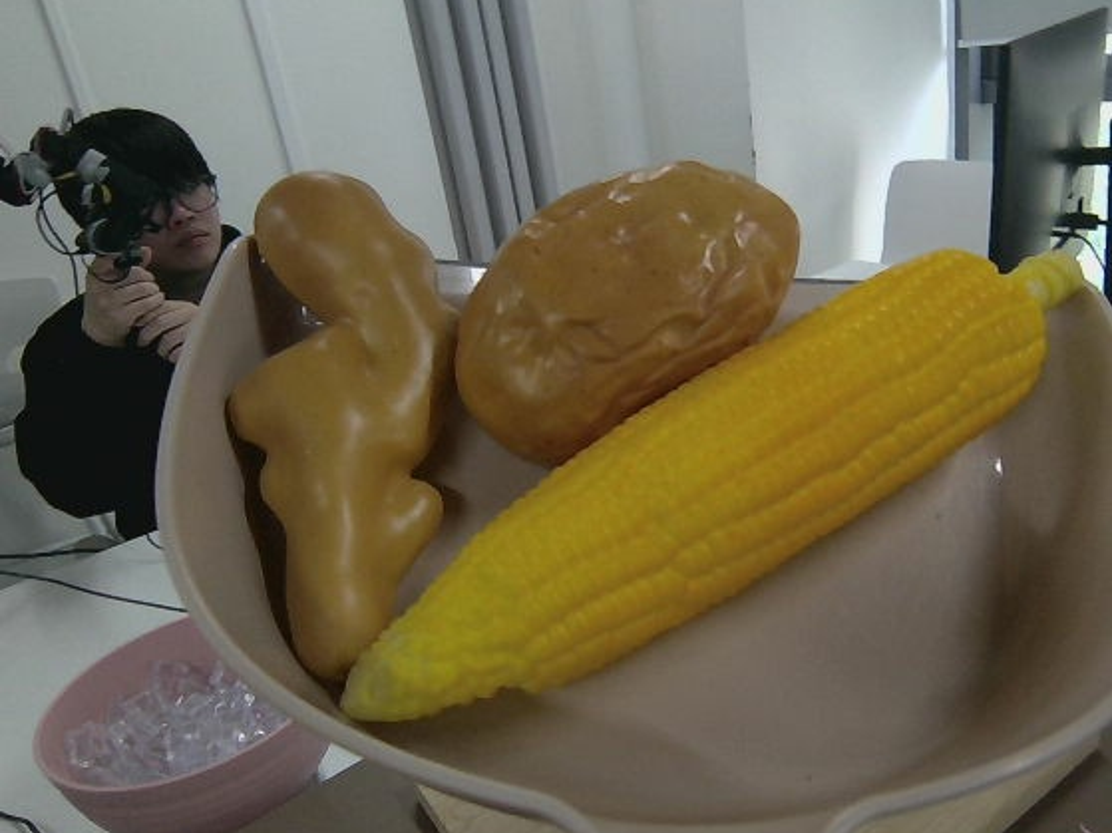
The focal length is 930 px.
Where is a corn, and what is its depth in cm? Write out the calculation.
Location: (776, 446)
Edge pixels: (349, 713), (1073, 261)
Span in the image = √((1073 - 349)² + (713 - 261)²) = 854 px
True span ≈ 17.4 cm
Distance from the camera = focal length × true span / span in the image = 930 × 17.4 / 854 = 18.9 cm
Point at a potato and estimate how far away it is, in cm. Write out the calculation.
Location: (643, 277)
Edge pixels: (460, 393), (775, 195)
Span in the image = √((775 - 460)² + (393 - 195)²) = 372 px
True span ≈ 7.8 cm
Distance from the camera = focal length × true span / span in the image = 930 × 7.8 / 372 = 19.5 cm
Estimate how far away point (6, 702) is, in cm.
85.2
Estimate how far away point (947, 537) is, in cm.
20.0
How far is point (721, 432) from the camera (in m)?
0.174
